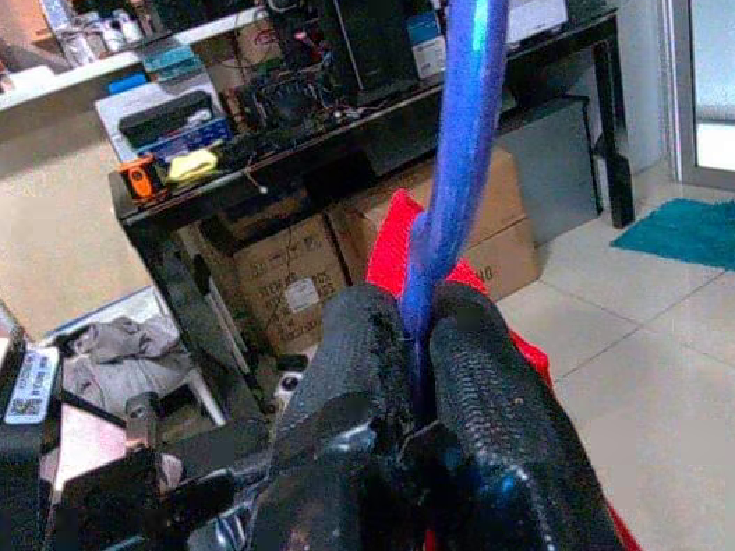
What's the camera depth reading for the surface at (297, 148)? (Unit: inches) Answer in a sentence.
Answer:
The camera is 49.7 in from the surface at (297, 148).
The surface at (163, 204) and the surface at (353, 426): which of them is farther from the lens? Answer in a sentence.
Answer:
The farther one is the surface at (163, 204).
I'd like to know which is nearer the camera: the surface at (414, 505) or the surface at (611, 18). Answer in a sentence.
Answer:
The surface at (414, 505) is closest.
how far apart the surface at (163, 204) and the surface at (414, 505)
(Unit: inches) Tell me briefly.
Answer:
Straight line: 47.5 in.
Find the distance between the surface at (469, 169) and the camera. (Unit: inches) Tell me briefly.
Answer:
Around 2.4 in.
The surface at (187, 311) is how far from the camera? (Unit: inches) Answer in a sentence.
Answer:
The surface at (187, 311) sits about 51.0 in away.
